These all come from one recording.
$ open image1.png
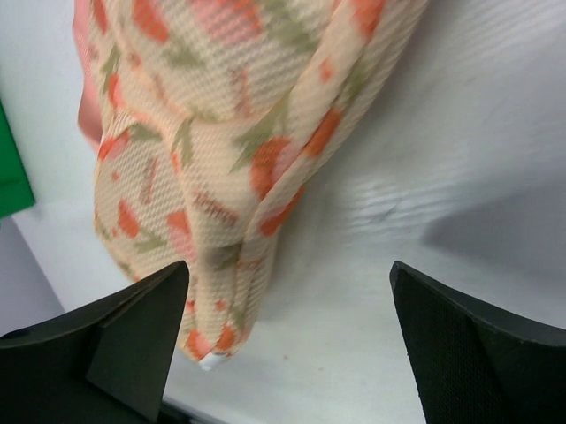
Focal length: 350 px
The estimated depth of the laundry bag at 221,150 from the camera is 14.1 centimeters.
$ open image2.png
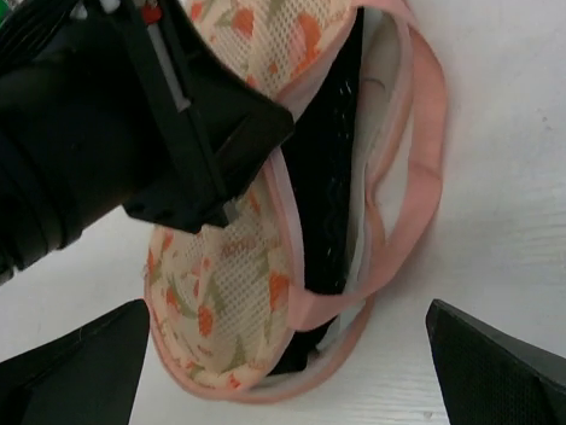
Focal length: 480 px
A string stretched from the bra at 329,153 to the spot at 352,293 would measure 8.2 centimeters.
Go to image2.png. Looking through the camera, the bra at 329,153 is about 28.0 centimeters away.
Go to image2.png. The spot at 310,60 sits 25.0 centimeters from the camera.
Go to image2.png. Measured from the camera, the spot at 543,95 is 23.3 centimeters away.
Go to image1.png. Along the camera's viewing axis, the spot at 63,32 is 27.4 centimeters out.
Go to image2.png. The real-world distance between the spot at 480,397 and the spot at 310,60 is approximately 19.1 centimeters.
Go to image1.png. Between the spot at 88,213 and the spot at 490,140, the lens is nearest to the spot at 490,140.
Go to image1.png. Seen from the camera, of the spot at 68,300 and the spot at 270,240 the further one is the spot at 68,300.
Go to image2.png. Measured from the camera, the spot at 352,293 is 26.1 centimeters away.
